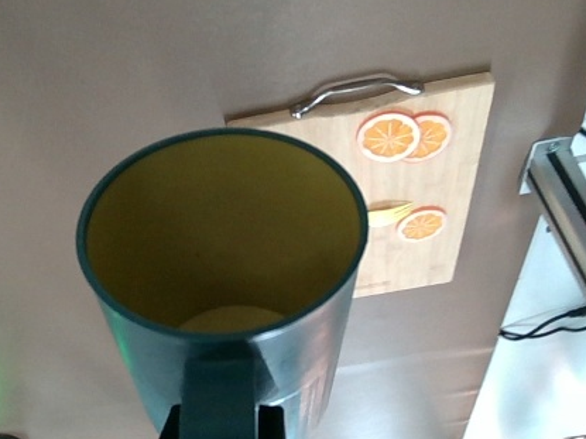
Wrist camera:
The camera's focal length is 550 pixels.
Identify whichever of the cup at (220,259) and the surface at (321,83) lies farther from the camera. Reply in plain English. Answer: That would be the surface at (321,83).
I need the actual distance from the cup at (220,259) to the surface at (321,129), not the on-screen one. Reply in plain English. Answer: I'd say 11.9 inches.
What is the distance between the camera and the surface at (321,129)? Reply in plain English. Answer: Roughly 19.8 inches.
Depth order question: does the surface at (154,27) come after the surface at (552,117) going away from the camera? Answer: No
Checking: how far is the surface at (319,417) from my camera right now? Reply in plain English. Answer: Roughly 7.9 inches from the viewpoint.
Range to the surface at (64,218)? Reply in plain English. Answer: I'd say 22.3 inches.
